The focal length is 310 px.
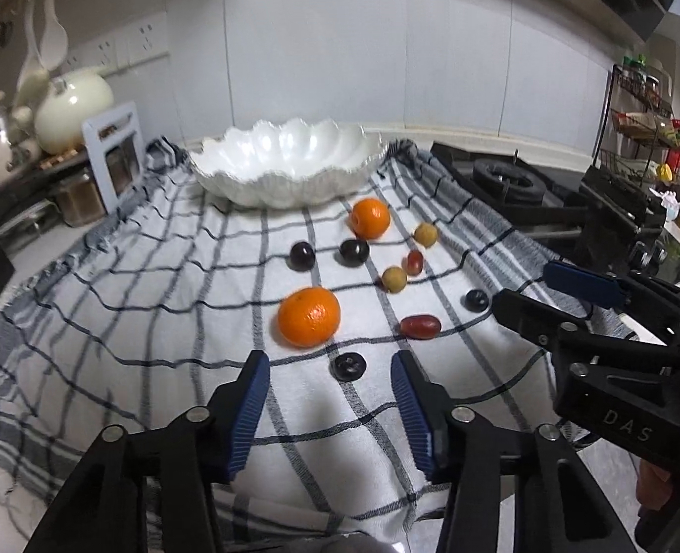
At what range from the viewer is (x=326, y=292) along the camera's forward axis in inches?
8.75

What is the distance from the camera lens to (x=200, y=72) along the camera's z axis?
0.420 meters

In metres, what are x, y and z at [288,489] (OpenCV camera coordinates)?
(-0.028, 0.123, 0.142)

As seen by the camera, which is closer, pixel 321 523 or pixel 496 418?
pixel 321 523

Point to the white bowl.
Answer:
[284,171]

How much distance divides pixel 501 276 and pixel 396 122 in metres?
0.431

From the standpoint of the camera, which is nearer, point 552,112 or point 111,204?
point 111,204

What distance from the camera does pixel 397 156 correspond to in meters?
0.497

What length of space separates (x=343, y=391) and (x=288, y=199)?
0.752ft

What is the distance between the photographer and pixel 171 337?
0.726ft

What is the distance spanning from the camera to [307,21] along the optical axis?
1.308 feet

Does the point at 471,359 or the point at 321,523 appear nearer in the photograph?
the point at 321,523

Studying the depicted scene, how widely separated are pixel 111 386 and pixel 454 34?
0.758 metres

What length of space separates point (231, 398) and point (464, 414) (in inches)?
2.73

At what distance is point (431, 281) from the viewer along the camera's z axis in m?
0.283

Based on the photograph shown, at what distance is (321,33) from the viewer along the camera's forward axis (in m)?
0.419

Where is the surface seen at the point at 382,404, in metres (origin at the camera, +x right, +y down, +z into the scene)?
(0.028, 0.084, 0.187)

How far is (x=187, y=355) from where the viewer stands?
209mm
